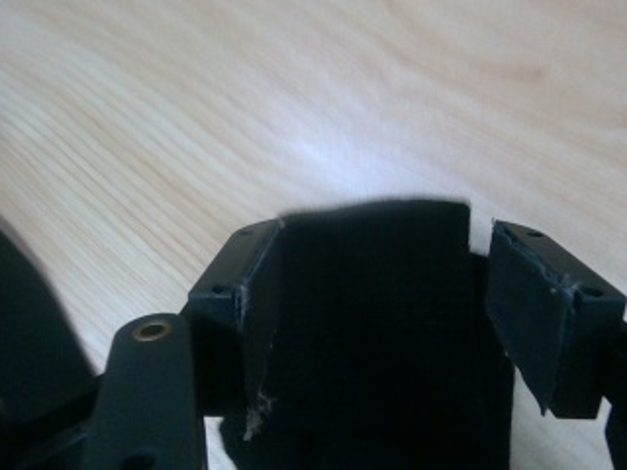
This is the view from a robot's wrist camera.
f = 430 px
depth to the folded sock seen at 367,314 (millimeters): 150
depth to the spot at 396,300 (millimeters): 150
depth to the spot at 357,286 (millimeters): 156
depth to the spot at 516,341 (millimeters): 86
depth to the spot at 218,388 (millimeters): 75
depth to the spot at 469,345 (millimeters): 135
